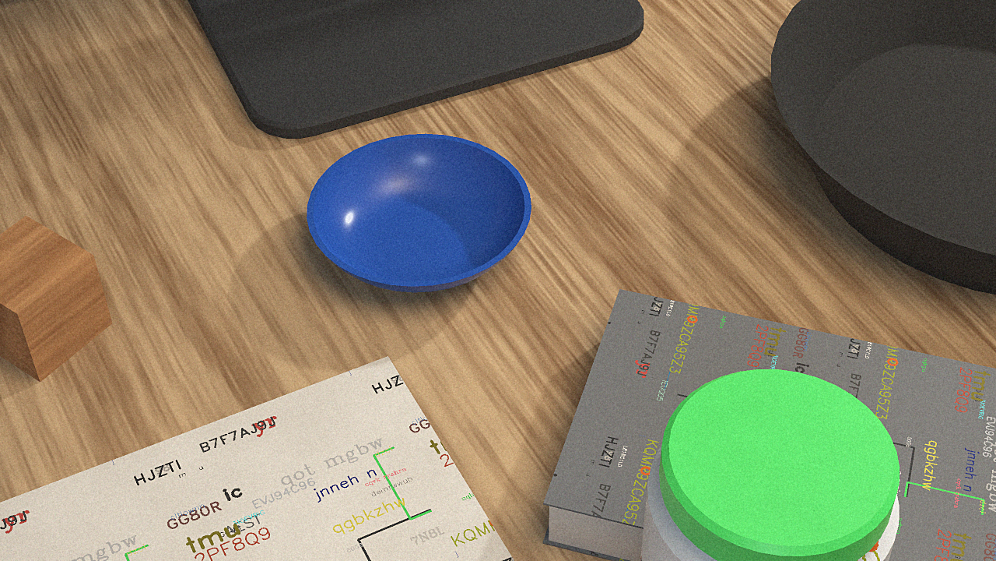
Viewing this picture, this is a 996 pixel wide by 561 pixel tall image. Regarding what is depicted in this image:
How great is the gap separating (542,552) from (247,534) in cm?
11.5

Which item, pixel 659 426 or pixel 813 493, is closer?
pixel 813 493

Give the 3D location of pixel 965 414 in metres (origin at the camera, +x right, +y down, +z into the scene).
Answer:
(0.184, 0.052, 0.611)

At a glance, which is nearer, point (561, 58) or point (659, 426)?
point (659, 426)

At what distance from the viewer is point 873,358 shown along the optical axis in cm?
63.2

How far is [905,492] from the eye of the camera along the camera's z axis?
0.585 metres

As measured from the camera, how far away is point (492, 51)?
2.644 ft

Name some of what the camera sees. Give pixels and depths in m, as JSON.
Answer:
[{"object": "cube", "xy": [47, 298], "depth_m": 0.643}]

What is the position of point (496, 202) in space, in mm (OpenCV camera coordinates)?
(-1, -36, 723)

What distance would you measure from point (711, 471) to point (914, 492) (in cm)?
17.5

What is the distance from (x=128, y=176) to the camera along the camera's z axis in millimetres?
755

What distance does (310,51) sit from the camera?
80.7cm

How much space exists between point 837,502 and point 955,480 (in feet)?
0.575

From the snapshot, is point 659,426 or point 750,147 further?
point 750,147

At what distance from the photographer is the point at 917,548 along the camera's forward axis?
1.859 ft

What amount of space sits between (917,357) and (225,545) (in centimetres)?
28.7

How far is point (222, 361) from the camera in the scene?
2.197ft

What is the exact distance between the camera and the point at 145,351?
674mm
